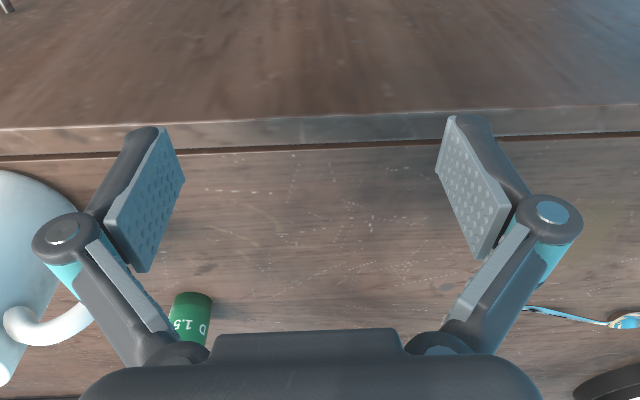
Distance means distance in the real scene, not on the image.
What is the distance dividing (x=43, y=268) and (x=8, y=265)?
0.019m

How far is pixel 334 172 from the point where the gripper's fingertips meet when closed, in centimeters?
8.5

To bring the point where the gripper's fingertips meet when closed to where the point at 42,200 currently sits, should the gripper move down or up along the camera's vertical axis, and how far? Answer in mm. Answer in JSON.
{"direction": "down", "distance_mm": 19}

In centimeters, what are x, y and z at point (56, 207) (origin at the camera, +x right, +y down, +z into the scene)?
(-15.5, 0.4, 21.6)

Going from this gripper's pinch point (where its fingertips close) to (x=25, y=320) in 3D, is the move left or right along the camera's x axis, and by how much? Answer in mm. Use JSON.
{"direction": "left", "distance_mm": 137}

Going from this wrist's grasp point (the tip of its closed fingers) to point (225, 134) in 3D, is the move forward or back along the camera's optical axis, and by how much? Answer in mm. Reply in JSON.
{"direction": "forward", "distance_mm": 65}

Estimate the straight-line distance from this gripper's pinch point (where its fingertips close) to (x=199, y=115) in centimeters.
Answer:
9.1

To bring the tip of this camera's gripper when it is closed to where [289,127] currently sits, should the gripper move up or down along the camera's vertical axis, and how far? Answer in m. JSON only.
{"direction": "up", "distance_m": 0.020}

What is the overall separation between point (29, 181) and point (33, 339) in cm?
9.0

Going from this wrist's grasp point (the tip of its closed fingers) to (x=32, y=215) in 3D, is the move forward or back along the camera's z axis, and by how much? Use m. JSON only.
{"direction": "forward", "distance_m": 0.067}

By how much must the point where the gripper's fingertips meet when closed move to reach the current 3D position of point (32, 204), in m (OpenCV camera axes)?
(-0.156, 0.022, 0.069)

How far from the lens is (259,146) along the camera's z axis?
0.210 metres

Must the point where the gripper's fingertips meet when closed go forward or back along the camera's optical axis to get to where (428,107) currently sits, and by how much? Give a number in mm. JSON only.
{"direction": "forward", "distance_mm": 62}

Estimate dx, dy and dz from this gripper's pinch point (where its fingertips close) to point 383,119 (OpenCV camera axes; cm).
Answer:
(3.8, -2.4, 6.1)

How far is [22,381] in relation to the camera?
43.5cm

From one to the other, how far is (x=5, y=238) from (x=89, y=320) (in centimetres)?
5.9

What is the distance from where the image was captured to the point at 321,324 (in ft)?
1.163

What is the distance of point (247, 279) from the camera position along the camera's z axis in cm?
29.6

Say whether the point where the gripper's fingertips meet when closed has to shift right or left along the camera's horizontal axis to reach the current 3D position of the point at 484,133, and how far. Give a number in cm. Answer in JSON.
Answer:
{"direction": "right", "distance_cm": 5.7}

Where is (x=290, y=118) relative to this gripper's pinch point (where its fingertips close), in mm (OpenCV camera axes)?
(-11, -24, 60)
